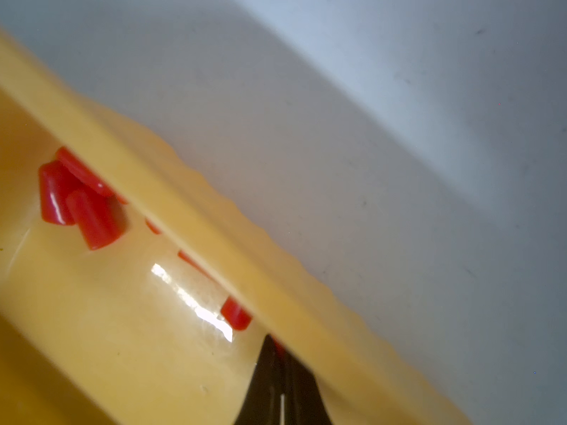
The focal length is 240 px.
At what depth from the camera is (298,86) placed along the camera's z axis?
9.1 centimetres

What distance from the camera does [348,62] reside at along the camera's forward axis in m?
0.089

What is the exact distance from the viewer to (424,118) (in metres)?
0.090

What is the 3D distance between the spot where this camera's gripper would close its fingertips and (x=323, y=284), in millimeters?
30

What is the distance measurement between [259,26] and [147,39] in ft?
0.148

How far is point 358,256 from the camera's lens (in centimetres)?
9.7

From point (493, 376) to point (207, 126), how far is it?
0.149 meters

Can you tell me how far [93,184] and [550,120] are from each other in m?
0.170

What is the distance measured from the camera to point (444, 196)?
9.2 centimetres

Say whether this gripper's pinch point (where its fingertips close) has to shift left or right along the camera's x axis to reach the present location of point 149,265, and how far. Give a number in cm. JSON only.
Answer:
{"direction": "left", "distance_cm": 5.6}

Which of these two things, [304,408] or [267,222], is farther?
[267,222]

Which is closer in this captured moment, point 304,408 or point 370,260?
point 304,408

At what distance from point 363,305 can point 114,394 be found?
12.1 cm

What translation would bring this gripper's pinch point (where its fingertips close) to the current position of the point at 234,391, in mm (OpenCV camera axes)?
(-19, 24, 10)

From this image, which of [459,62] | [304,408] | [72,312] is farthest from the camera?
[72,312]

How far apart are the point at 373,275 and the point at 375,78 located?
0.071 meters

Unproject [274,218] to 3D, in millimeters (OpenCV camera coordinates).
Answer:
(-4, 2, 98)

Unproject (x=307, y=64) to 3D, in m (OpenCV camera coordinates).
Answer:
(0.009, -0.052, 0.090)

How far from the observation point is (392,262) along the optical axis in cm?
9.7

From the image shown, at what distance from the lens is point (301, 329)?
0.059 metres

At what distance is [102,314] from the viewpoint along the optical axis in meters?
0.106

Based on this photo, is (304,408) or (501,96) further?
(501,96)

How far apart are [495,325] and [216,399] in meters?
0.120

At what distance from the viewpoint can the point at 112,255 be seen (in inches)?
4.03

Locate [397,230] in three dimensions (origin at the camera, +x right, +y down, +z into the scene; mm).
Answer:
(45, 7, 95)

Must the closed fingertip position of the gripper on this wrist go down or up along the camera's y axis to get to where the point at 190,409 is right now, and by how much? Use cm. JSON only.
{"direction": "down", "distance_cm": 3.4}

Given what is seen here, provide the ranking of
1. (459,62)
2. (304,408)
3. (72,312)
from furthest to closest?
(72,312) > (459,62) > (304,408)
